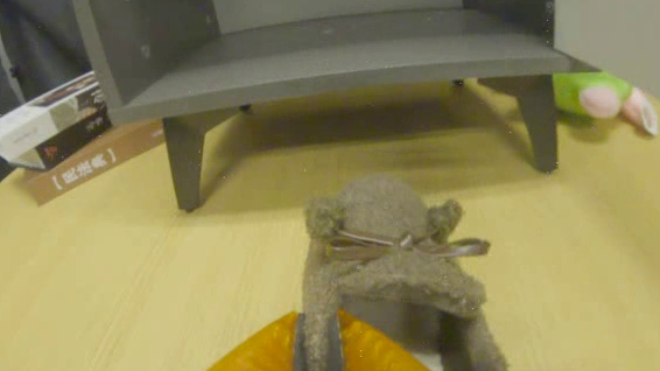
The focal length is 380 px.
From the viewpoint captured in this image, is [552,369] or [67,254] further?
[67,254]

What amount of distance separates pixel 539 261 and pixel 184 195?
0.999 ft

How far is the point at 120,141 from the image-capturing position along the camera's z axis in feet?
1.489

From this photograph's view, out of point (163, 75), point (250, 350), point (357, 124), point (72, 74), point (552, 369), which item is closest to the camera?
point (250, 350)

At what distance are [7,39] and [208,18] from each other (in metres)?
0.692

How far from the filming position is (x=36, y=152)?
0.372 meters

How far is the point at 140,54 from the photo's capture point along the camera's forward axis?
27.1 cm

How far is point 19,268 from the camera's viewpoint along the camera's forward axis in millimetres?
280

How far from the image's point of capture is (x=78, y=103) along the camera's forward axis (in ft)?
1.368

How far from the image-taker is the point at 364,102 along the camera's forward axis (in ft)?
1.680

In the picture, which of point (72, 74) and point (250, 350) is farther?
point (72, 74)

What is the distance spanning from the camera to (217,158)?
16.85 inches

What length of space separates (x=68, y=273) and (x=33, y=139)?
229 mm

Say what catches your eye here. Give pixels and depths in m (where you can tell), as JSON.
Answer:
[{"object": "brown fuzzy shoe", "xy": [388, 254]}, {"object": "wooden table", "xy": [43, 303], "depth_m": 0.240}]

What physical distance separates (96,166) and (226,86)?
315mm

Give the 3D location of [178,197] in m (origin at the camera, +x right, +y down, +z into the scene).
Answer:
(-0.139, 0.014, 0.328)

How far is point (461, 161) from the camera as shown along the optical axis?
36.0 cm

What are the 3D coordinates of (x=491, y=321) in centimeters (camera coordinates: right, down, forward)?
(10.1, 9.7, 20.3)
